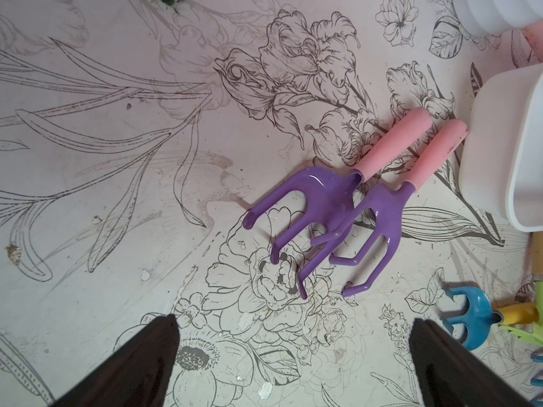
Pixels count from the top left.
Prompt: Ignoring left-right and up-down, how far ahead of the fingers along the gripper's pointing direction is the rake at (538, 319)? (in centimeters) A rough figure will do. Reply in plain English.
Response: About 15 centimeters, forward only.

Prompt: For alignment with the rake at (538, 319), would you move the gripper left or right? Reply in plain English.
Response: Hmm, right.

